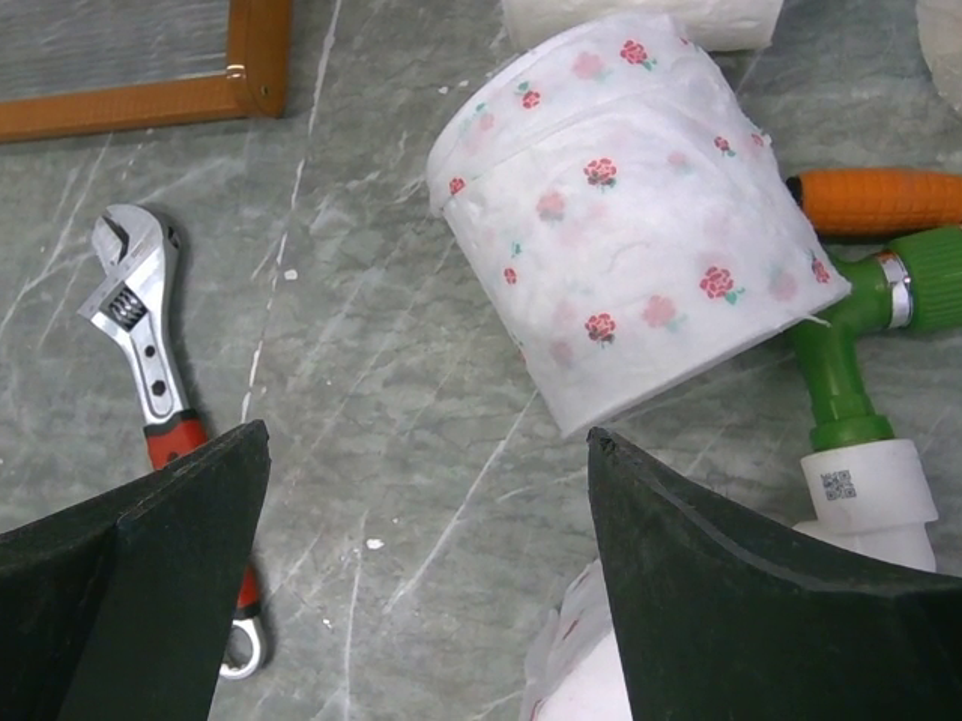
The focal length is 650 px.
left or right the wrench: left
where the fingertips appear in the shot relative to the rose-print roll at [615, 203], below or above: below
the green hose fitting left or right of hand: right
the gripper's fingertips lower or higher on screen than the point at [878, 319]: lower
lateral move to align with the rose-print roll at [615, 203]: 0.057 m right
